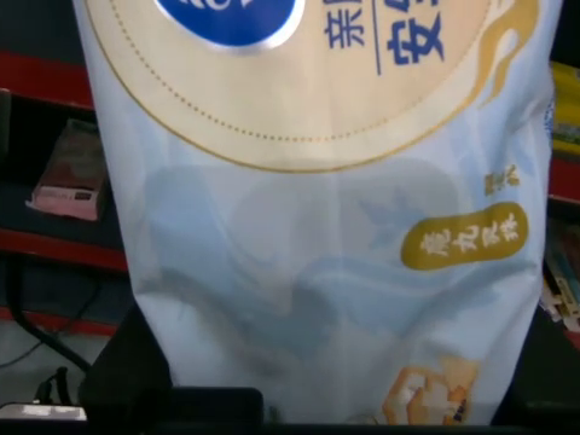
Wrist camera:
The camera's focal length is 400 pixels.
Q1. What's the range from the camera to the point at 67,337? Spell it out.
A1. forty-two inches

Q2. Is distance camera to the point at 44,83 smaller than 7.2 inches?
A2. no

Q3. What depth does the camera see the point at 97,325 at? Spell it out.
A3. forty inches

